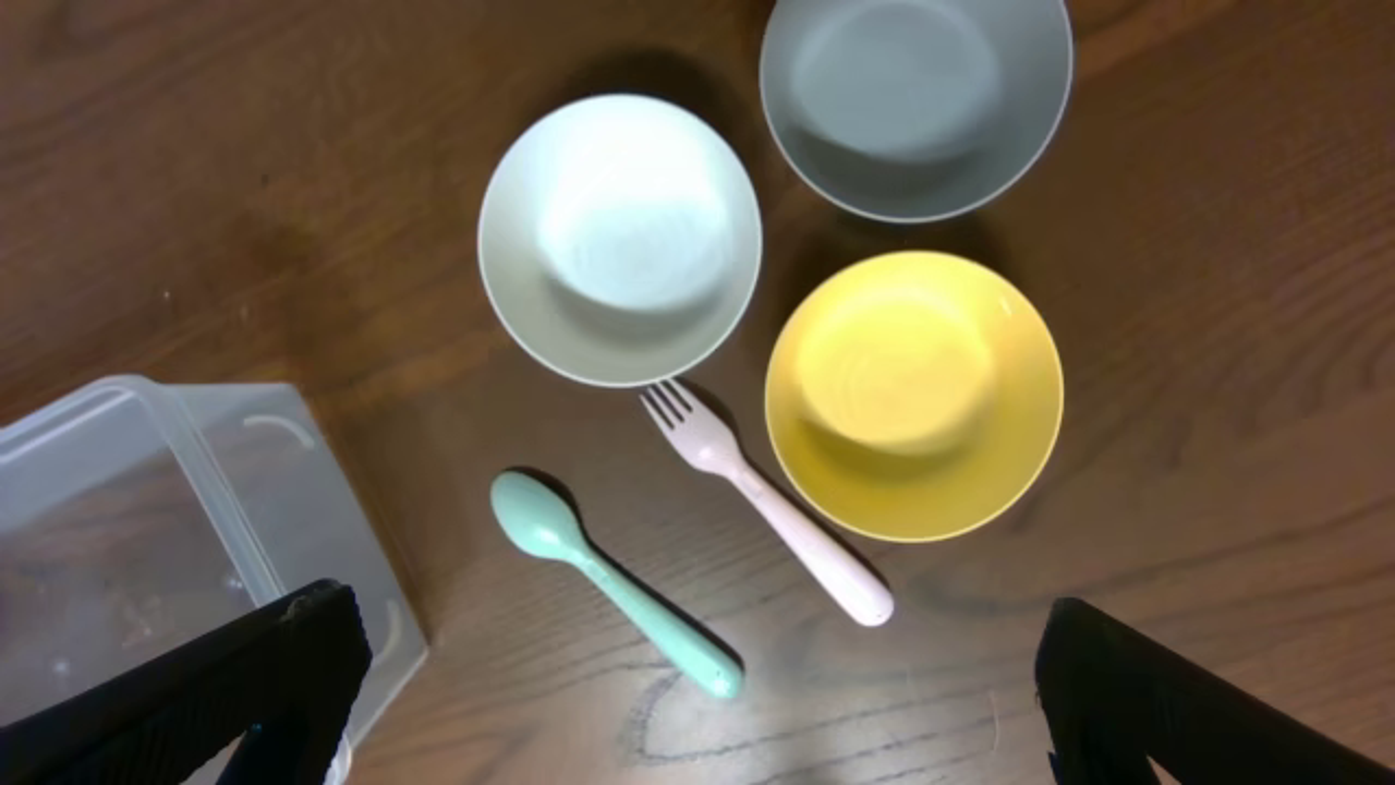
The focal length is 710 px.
Operator: Is the grey bowl @ <912, 86> most distant from the right or left edge of the photo?
Robot: Left
Operator: Splitting the photo down the middle, which half would be safe to throw away if the yellow cup @ <912, 382> is needed, left or right?
Robot: Left
